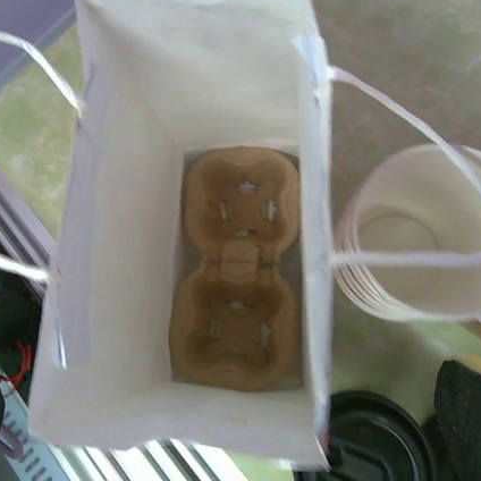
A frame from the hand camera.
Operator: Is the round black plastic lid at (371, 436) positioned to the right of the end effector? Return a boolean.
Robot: true
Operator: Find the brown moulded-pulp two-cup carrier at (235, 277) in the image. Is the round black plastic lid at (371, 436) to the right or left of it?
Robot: right
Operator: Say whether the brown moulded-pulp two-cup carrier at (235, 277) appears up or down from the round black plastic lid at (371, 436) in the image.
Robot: up
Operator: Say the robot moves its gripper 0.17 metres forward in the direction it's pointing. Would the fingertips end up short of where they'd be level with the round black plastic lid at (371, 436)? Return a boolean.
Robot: false
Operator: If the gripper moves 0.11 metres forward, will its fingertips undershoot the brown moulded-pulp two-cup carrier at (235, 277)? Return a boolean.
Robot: true
